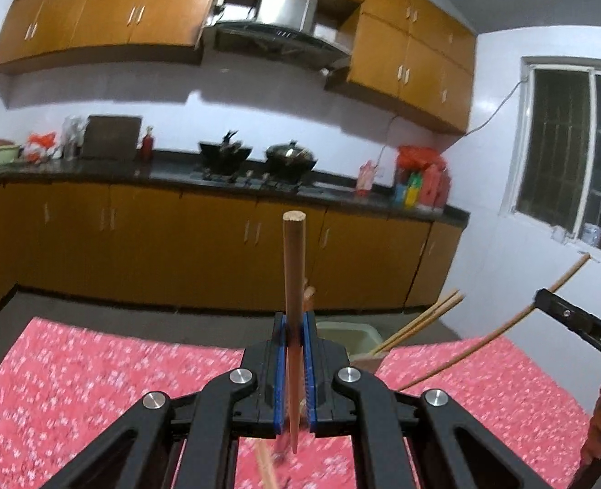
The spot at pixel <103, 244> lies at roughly 119.8 cm from the camera.
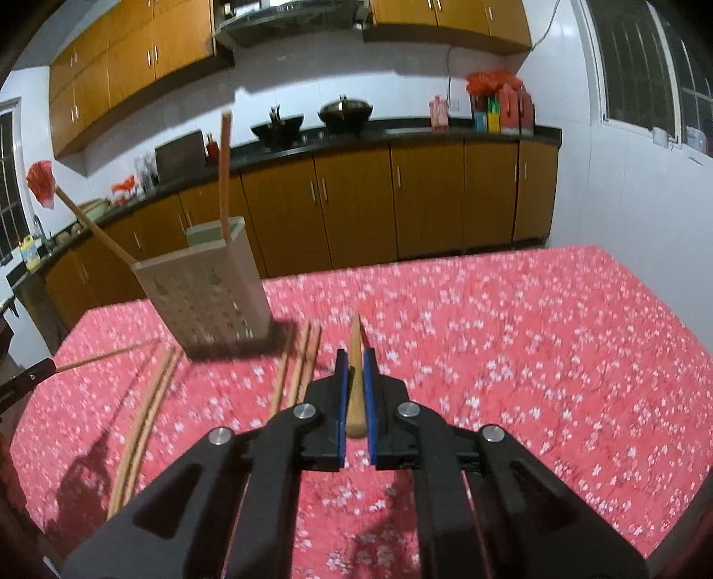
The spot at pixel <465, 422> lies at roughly 20.3 cm from the camera.
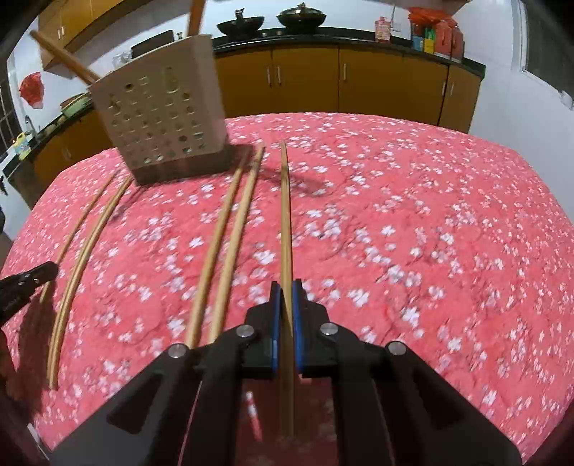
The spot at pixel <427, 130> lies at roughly 28.6 cm from the camera.
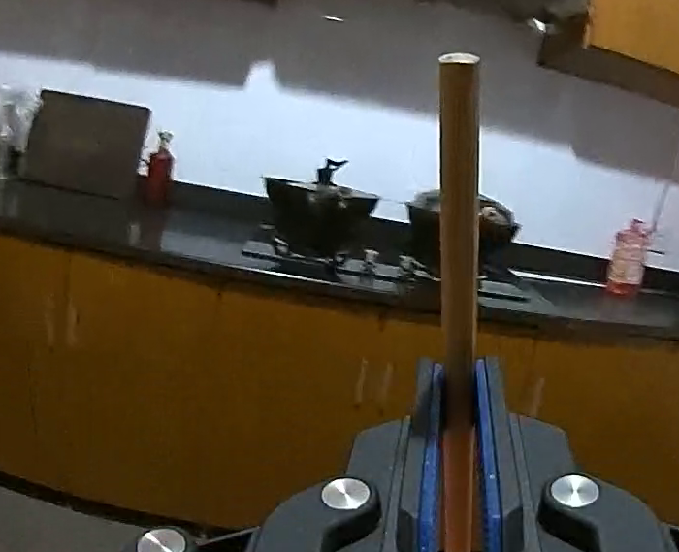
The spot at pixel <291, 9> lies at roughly 177.5 cm from the camera.
